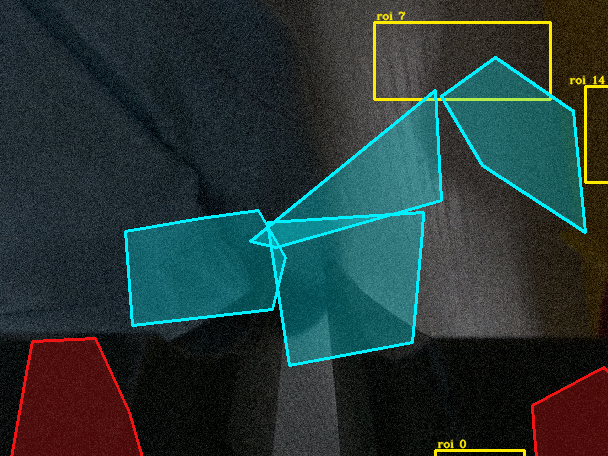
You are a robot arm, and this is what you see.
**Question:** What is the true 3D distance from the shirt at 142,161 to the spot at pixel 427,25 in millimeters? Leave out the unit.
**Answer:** 107

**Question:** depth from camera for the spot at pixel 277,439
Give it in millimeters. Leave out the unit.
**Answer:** 211

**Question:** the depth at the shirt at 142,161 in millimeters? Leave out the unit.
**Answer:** 135

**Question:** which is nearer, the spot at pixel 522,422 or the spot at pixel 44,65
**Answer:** spot at pixel 522,422

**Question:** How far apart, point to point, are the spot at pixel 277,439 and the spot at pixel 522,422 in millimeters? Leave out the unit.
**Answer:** 215

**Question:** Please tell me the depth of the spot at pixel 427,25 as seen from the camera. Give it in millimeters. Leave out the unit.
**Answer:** 115

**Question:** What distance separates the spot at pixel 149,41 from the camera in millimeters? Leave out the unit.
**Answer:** 110

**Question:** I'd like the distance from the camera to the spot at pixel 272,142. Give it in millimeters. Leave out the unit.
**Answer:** 120

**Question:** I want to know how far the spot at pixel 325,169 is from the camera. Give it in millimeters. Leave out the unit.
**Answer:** 136

